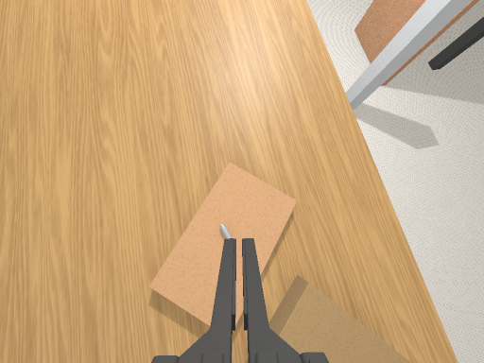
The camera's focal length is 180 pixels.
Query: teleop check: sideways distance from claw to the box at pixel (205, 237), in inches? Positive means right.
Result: -2.1
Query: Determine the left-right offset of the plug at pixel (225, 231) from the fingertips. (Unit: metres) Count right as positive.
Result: -0.022
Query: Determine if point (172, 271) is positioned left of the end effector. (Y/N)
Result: Y
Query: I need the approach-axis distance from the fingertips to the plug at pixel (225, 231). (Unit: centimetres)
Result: 14.0
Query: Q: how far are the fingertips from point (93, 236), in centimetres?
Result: 30.7
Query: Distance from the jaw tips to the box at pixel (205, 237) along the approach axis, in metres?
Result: 0.139
